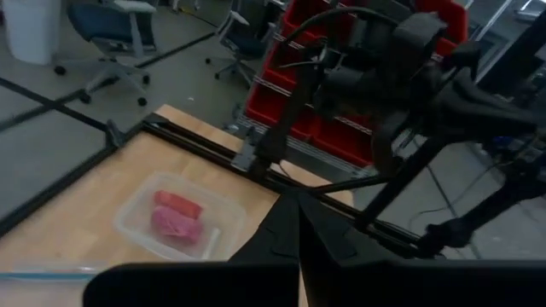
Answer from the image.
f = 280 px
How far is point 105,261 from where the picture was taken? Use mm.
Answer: 499 millimetres, roughly.
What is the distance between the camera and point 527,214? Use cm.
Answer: That's 372.5 centimetres.
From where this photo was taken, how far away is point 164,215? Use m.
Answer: I'd estimate 0.584 metres.
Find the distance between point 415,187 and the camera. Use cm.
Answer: I'd estimate 303.4 centimetres.
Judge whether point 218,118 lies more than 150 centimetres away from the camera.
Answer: Yes.
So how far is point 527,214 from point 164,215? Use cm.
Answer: approx 488.4 centimetres
